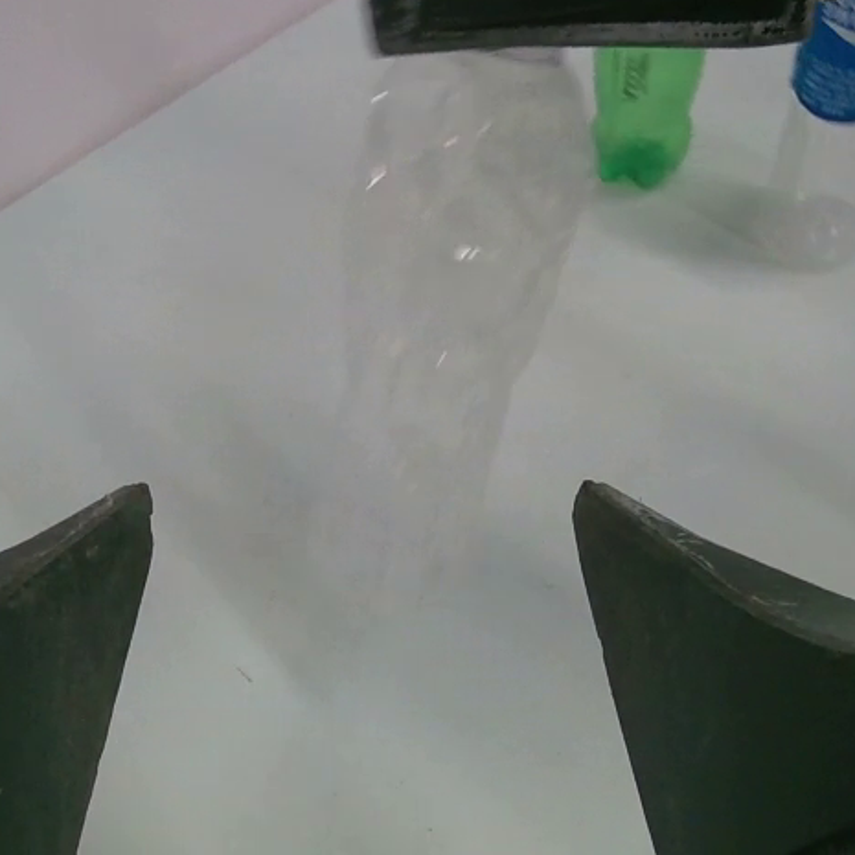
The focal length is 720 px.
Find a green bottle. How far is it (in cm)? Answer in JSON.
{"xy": [646, 87], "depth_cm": 40.5}
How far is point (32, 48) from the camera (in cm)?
55.6
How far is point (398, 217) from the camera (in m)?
0.495
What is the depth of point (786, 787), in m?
0.075
